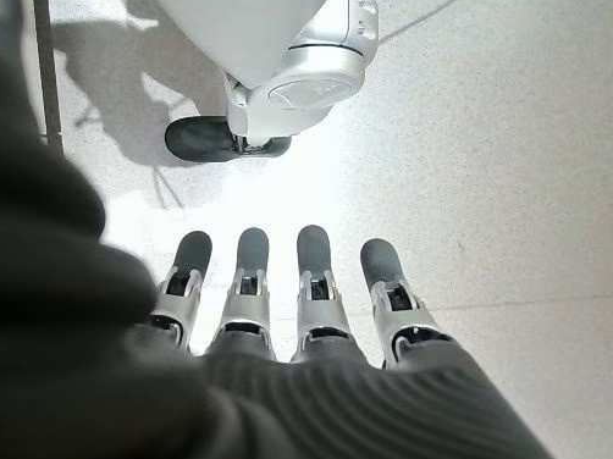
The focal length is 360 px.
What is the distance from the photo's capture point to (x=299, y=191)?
20.48 inches

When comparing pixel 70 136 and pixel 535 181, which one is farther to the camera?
pixel 535 181

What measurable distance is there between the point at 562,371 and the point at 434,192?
14.18 inches

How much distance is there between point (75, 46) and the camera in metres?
0.430

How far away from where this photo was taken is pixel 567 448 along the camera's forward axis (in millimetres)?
640

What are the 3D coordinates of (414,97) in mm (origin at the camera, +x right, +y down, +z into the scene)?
(149, -186, 549)

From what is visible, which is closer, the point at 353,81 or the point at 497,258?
the point at 353,81

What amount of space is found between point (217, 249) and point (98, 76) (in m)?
0.273

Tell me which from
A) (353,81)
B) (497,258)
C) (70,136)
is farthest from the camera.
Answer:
(497,258)

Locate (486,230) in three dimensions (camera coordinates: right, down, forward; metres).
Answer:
(0.263, 0.002, 0.587)

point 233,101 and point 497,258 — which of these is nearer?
point 233,101

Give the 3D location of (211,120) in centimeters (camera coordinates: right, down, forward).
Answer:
(-12.1, -14.0, 45.5)

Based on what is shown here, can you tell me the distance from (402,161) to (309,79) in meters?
0.325

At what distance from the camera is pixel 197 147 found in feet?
1.472

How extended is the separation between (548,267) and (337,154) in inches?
14.64

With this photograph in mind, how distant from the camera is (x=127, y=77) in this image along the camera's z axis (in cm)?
45.0

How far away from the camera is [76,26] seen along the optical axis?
0.429m

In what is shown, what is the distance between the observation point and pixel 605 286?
63.6cm

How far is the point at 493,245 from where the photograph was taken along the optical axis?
591 millimetres

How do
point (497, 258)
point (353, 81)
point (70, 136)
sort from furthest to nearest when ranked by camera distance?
point (497, 258)
point (70, 136)
point (353, 81)

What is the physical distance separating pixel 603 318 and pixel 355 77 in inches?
24.53

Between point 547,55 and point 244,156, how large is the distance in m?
0.466

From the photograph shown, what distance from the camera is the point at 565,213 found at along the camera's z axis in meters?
0.613
